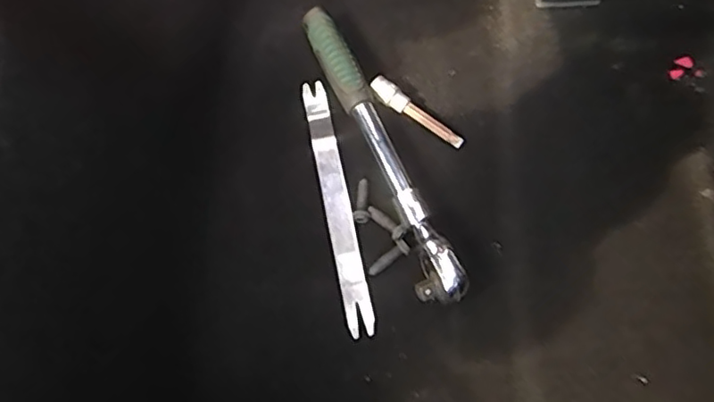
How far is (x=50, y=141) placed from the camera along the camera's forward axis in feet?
1.25

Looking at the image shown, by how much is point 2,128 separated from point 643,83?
527 millimetres

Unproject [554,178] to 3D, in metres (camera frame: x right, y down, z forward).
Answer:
(0.178, -0.021, 0.541)

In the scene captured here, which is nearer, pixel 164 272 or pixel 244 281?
pixel 164 272

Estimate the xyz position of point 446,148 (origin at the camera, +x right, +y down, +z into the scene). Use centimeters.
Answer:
(8.4, -4.9, 55.9)

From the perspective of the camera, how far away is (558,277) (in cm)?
51.2

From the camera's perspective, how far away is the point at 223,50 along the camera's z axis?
573 mm

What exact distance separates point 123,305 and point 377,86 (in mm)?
290

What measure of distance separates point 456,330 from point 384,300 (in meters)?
0.07

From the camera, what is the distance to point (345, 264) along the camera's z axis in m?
0.53

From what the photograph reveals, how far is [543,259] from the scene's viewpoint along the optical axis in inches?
20.39

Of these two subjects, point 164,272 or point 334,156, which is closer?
point 164,272

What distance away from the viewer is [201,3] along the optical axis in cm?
56.7

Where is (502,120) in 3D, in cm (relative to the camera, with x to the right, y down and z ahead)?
(13.6, -7.6, 56.1)

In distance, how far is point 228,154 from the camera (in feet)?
1.83

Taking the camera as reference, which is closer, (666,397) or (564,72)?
(666,397)

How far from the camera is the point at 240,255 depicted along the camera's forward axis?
1.742ft

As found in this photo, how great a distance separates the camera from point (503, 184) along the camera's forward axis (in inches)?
21.18

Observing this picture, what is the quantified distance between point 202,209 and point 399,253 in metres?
0.17
